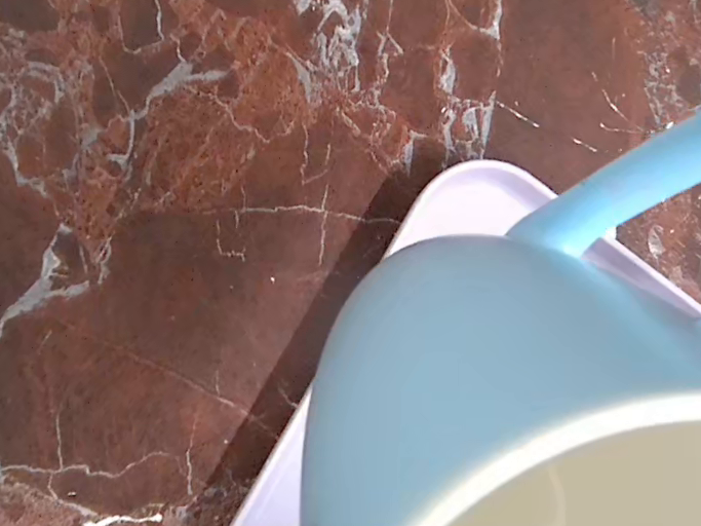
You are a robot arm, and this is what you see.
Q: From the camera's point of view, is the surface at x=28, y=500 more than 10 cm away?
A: Yes
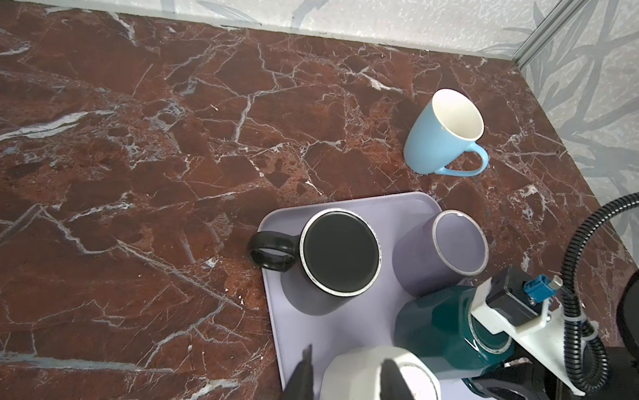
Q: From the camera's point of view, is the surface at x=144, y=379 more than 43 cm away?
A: No
